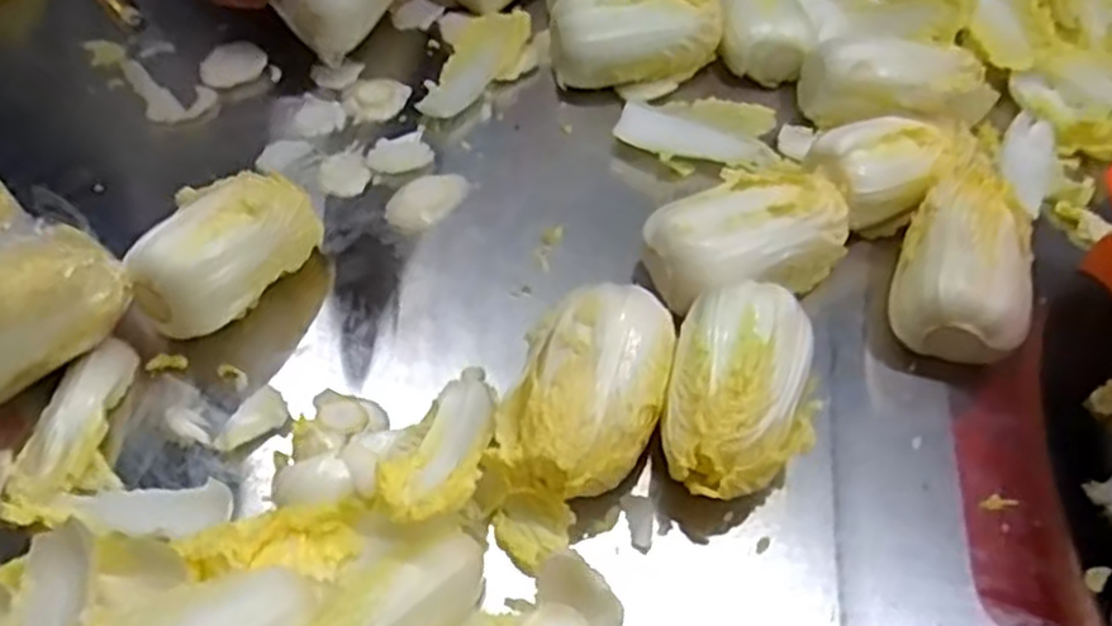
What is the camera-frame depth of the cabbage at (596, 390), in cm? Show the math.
Opposite edges: (655, 296), (565, 498)
True size across the line of sight: about 12.7 cm
Size in the image = sqrt((655 - 565)^2 + (498 - 296)^2) = 221 px
Focal length: about 870 px
Depth = focal length * true size / size in the image = 870 * 12.7 / 221 = 50.0 cm
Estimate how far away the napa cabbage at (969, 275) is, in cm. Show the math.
Opposite edges: (975, 160), (975, 364)
True size across the line of sight: about 13.1 cm
Size in the image = 364 - 160 = 204 px
Depth = focal length * true size / size in the image = 870 * 13.1 / 204 = 55.9 cm
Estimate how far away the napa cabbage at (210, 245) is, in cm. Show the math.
Opposite edges: (142, 312), (294, 185)
True size across the line of sight: about 12.7 cm
Size in the image = sqrt((294 - 142)^2 + (312 - 185)^2) = 198 px
Depth = focal length * true size / size in the image = 870 * 12.7 / 198 = 55.8 cm
